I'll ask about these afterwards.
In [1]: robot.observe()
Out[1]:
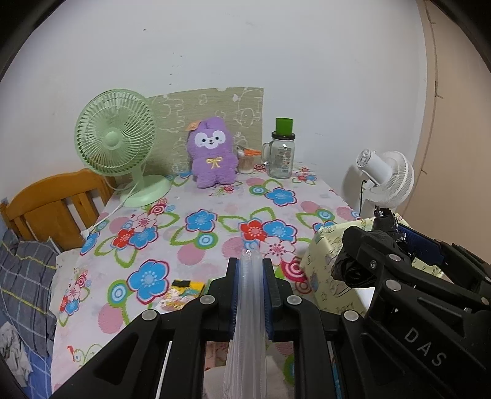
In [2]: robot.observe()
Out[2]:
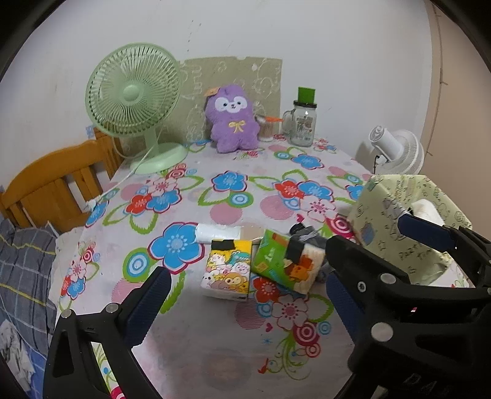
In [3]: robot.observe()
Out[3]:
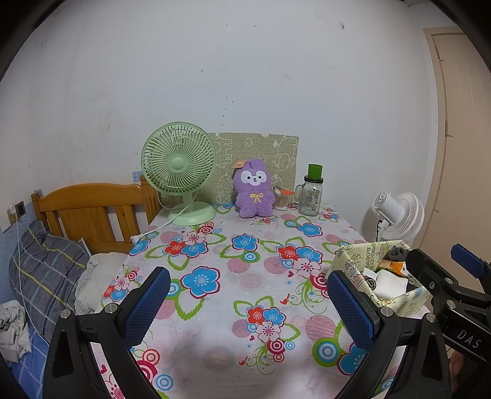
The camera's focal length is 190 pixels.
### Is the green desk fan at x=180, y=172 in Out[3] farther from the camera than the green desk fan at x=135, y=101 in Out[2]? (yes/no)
Yes.

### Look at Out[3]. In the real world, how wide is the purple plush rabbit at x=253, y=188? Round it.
Roughly 13cm.

